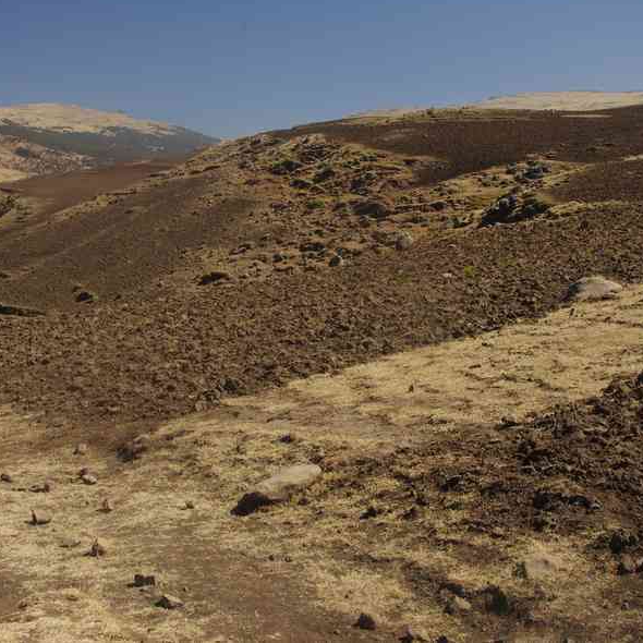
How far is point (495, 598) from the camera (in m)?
5.042
